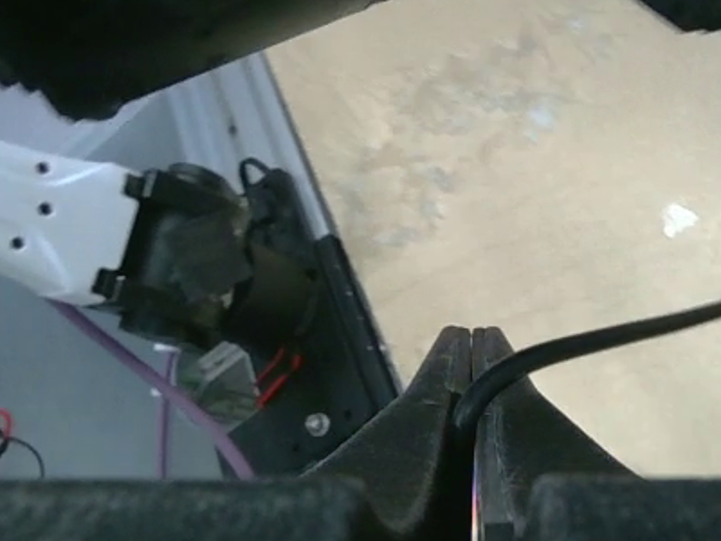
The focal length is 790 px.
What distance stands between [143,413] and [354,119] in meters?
0.249

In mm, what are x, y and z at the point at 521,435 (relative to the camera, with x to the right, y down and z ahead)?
(19, 19, 89)

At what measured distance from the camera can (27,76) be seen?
0.327ft

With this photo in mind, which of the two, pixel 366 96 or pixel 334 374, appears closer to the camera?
pixel 334 374

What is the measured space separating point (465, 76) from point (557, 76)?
0.065 meters

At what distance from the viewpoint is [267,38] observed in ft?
0.366

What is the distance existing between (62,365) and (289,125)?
0.837ft

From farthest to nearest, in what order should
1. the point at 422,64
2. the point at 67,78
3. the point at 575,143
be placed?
1. the point at 422,64
2. the point at 575,143
3. the point at 67,78

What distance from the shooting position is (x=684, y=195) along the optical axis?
1.261 feet

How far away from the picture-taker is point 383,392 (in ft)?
1.503

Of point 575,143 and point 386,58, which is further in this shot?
point 386,58

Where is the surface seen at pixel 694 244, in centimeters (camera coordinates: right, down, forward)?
(16.8, -1.3, 37.4)

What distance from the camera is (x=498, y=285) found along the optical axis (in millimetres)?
436

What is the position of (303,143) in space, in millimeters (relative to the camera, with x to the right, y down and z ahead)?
(-38, -90, 565)

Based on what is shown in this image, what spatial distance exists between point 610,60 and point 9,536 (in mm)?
448

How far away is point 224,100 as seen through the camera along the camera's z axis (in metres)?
0.627

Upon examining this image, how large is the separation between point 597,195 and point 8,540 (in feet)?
1.342

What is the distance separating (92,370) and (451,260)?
302 millimetres

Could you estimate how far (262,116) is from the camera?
0.594 meters

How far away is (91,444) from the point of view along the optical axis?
589 millimetres

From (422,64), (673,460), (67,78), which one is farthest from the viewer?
(422,64)

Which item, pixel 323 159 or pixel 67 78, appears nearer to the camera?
pixel 67 78

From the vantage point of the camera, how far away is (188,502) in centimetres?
3.6
